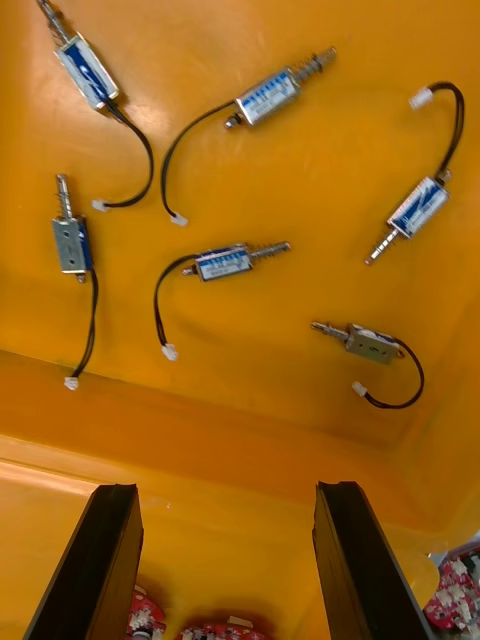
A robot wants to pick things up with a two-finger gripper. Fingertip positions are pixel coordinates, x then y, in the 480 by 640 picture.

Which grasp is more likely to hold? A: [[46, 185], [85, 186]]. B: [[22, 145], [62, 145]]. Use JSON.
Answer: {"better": "A", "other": "misses"}

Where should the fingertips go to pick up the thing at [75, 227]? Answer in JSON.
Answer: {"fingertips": [[49, 256], [113, 248]]}

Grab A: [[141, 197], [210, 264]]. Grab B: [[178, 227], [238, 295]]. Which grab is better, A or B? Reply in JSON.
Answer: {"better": "B", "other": "finger_hits_object"}

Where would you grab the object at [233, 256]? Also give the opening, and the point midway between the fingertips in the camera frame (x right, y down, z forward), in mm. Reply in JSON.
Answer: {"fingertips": [[177, 232], [227, 294]], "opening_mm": 45, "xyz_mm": [-16, -26, 225]}

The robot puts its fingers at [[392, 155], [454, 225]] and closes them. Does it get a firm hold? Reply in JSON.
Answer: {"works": true}

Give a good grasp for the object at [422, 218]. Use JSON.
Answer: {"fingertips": [[371, 200], [417, 245]]}

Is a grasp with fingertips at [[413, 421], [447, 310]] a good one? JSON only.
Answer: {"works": false, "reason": "slips"}

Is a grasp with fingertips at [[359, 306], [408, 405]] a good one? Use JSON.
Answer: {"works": false, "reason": "blocked"}

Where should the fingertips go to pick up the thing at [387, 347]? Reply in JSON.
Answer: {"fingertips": [[346, 367], [417, 325]]}

